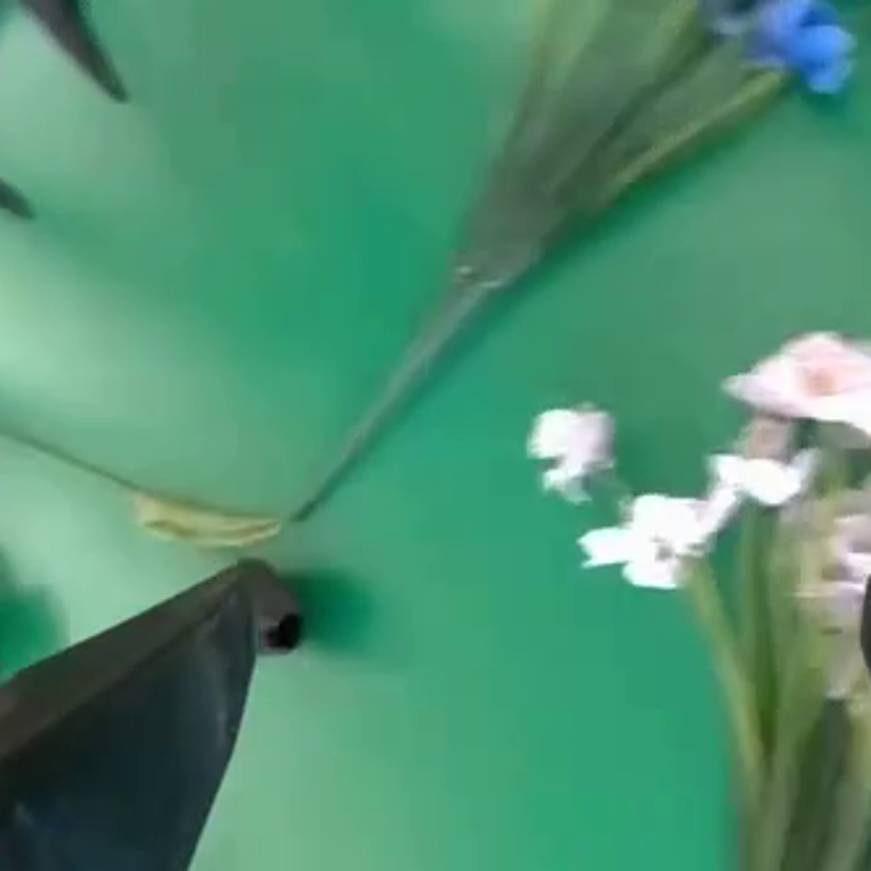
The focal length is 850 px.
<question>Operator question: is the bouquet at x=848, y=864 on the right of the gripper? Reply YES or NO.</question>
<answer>YES.</answer>
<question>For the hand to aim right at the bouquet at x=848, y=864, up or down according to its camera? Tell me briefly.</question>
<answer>Down, in the image.</answer>
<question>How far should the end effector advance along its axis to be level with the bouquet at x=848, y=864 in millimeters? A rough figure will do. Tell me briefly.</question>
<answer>77 millimeters more.</answer>
